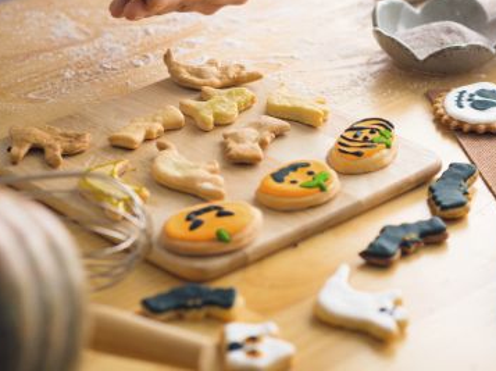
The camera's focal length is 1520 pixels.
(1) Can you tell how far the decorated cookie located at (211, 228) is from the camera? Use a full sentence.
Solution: In this image, the depth of the decorated cookie located at (211, 228) is roughly 83.0 centimetres.
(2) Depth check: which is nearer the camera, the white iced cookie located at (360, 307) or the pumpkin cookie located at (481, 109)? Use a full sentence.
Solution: Between the white iced cookie located at (360, 307) and the pumpkin cookie located at (481, 109), the one that comes first in depth is the white iced cookie.
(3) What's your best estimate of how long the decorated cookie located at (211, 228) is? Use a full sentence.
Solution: The true length of the decorated cookie located at (211, 228), not its pixel size, is 5.5 centimetres.
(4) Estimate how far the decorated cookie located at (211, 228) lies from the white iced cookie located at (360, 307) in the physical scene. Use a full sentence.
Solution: The distance of the white iced cookie located at (360, 307) from the decorated cookie located at (211, 228) is about 9.9 centimetres.
